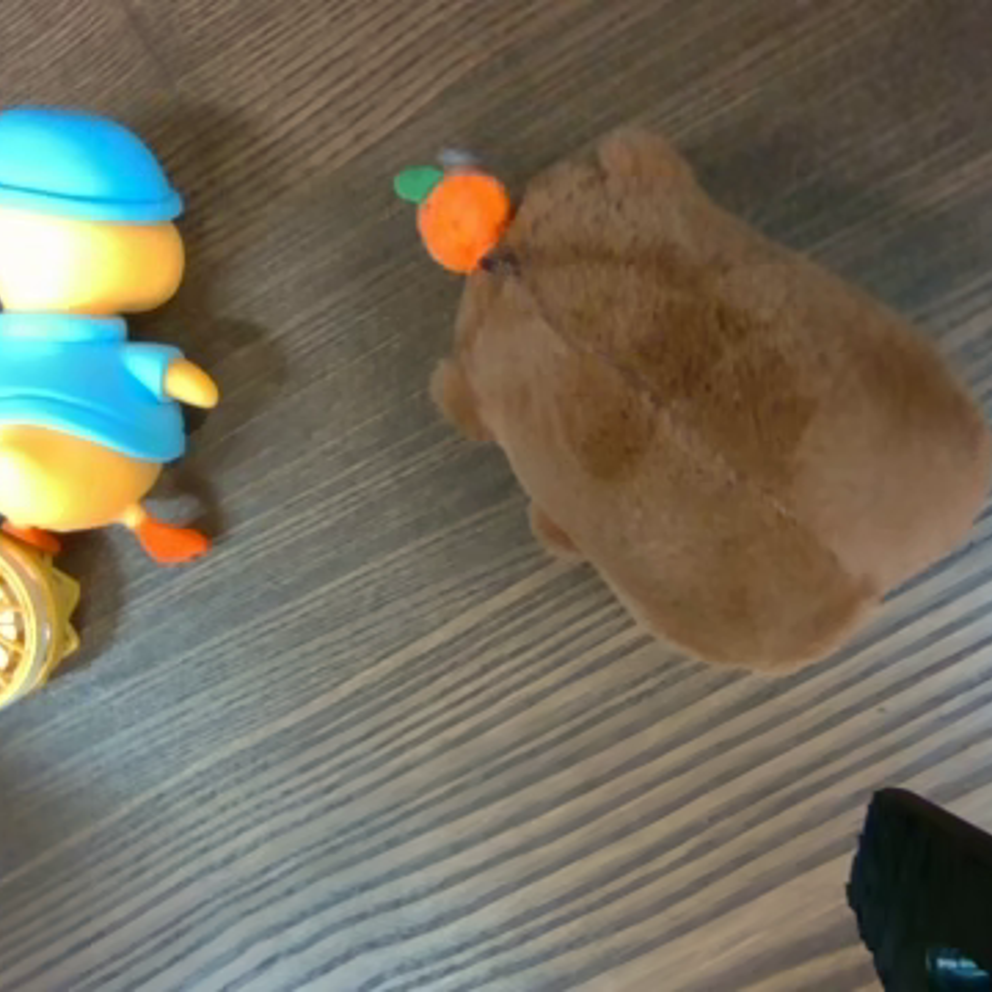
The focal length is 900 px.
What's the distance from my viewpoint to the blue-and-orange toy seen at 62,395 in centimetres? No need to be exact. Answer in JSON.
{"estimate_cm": 21}

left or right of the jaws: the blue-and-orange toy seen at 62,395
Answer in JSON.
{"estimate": "left"}

